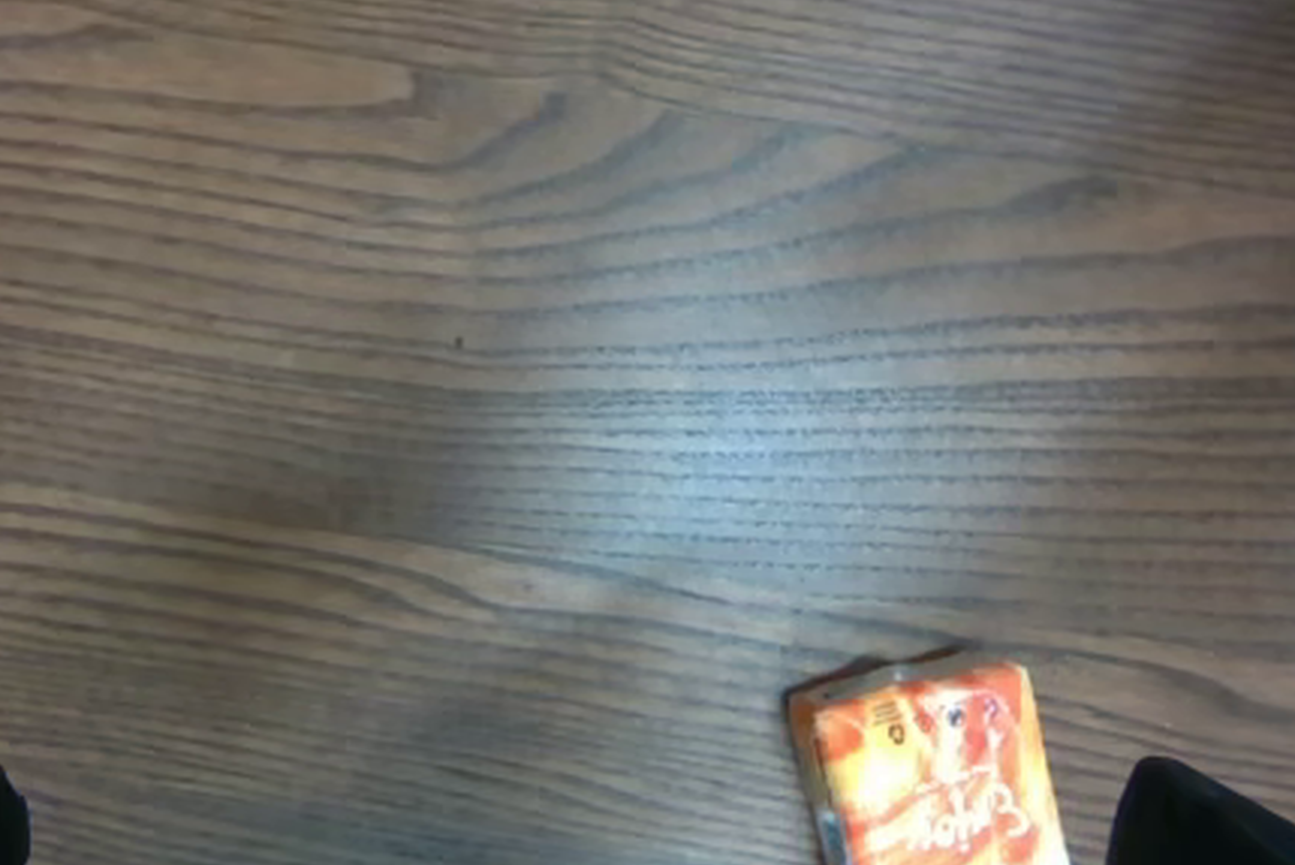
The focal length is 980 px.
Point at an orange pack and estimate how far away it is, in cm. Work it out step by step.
Pixel: (917, 736)
Edge pixels: (827, 859), (1055, 813)
Size in the image = √((1055 − 827)² + (859 − 813)²) = 233 px
True size ≈ 5.2 cm
Distance from the camera = focal length × true size ÷ size in the image = 980 × 5.2 ÷ 233 = 21.9 cm
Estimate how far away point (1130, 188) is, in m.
0.254
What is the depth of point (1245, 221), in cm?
25.4
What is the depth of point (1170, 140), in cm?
25.5
